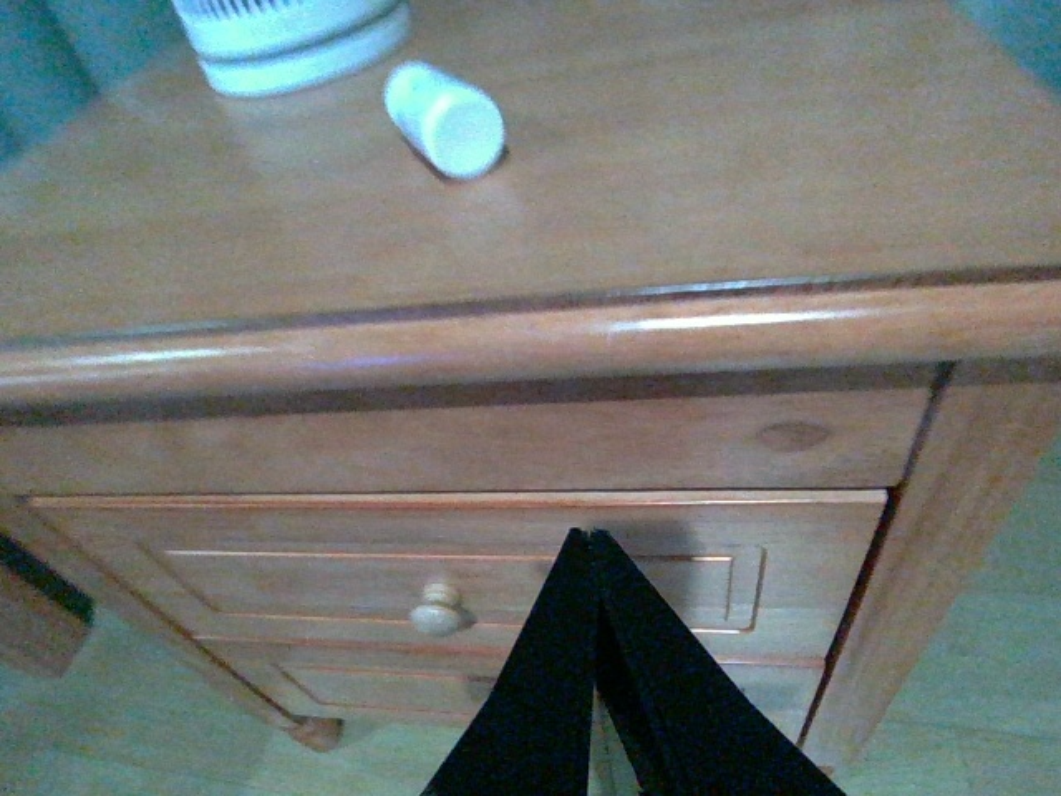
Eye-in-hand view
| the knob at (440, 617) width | 23 millimeters. |
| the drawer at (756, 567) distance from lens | 260 millimeters. |
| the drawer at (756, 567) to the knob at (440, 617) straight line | 139 millimeters. |
